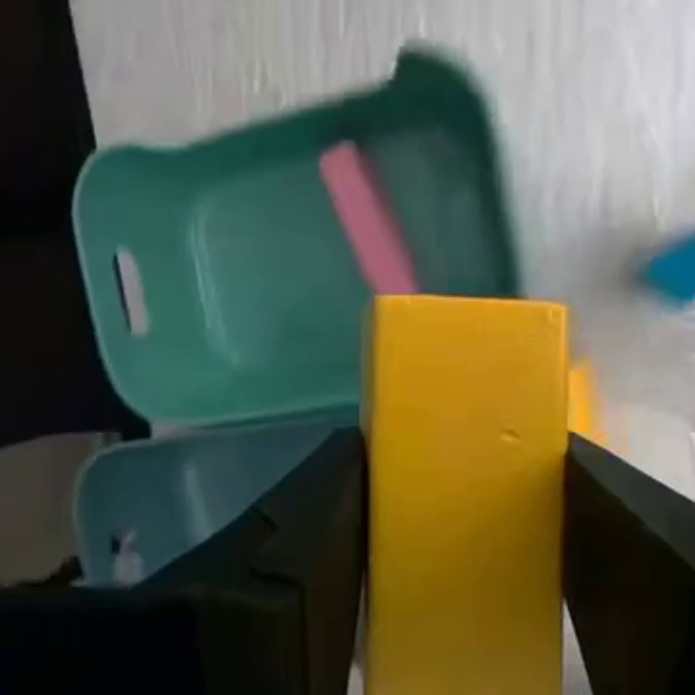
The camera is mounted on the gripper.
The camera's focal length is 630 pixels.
Could you tell me how far to the left or right the teal tray located at (232, 271) is from the fingers, in centimetres? -> Best guess: 8.6 centimeters left.
Straight-line distance, gripper fingertips to the yellow block located at (462, 481), in centimetres? -> 2.0 centimeters from the fingertips.
Would the gripper still be short of the teal tray located at (232, 271) after advancing 11 centimeters in the direction it points? -> Yes.
